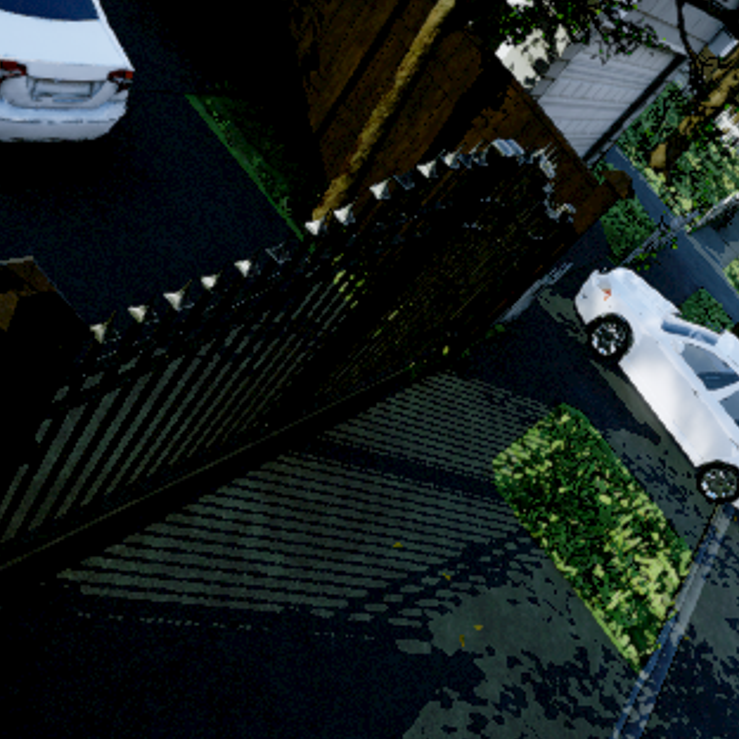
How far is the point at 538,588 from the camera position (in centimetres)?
750

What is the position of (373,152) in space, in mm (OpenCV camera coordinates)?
(25, -2143, 8478)

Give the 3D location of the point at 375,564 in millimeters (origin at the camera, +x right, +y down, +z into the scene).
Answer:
(52, 1686, 6267)

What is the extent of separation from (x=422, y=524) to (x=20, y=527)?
3804mm

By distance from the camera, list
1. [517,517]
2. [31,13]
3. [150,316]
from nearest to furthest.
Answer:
1. [150,316]
2. [31,13]
3. [517,517]

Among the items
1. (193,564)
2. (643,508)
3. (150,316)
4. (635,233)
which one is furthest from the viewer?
(635,233)

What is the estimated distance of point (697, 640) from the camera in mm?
8922

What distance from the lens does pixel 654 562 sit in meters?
9.21

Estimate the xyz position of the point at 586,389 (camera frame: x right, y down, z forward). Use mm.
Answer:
(3107, 379, 11144)

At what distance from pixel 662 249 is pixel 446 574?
13880 mm

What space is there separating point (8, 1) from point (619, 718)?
26.5ft

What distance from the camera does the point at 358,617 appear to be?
5.78 m

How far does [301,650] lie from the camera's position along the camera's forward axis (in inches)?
206

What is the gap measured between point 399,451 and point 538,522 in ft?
6.36

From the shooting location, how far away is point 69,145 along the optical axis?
22.4 ft

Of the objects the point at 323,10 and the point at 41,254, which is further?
the point at 323,10

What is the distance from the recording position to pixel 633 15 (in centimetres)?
1052

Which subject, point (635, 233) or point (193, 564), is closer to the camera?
point (193, 564)

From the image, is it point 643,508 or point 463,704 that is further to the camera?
point 643,508

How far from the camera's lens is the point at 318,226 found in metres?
3.80

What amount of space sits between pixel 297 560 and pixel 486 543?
2.41m

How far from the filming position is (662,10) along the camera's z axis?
11.2 metres

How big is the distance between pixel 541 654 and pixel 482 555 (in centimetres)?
110
